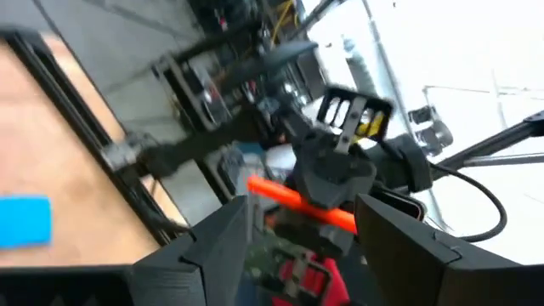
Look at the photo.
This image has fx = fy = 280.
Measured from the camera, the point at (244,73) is 119.5cm away.
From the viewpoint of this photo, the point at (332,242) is 19.0cm away.
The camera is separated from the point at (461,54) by 306.5cm.
